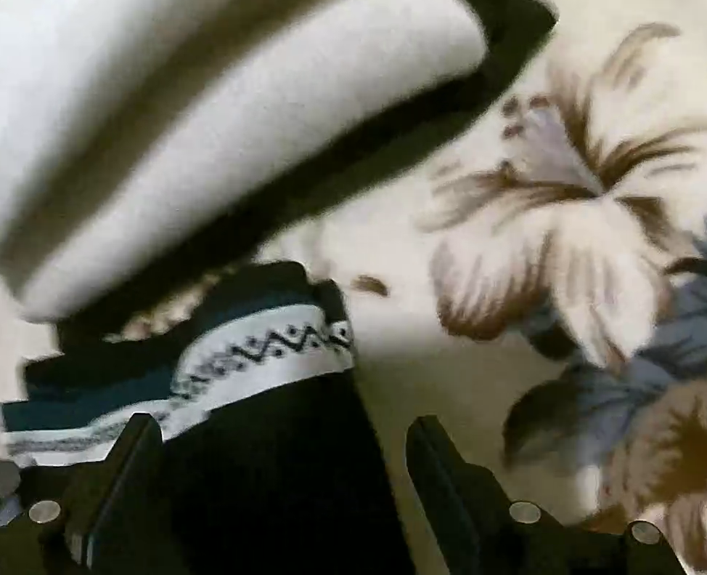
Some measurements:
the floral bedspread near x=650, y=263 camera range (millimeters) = 132
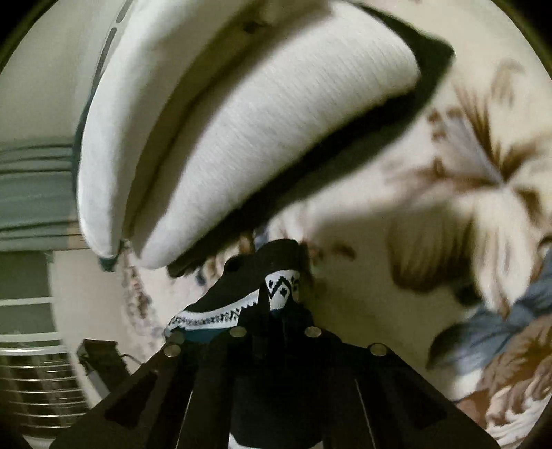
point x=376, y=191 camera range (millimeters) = 92
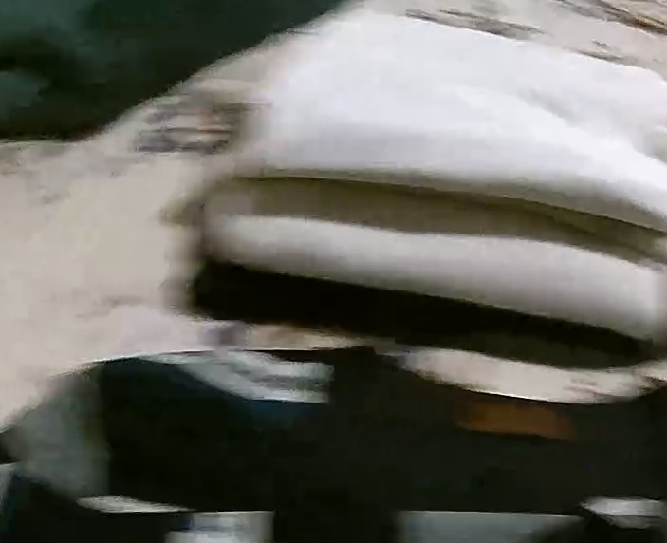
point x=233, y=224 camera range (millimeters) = 300
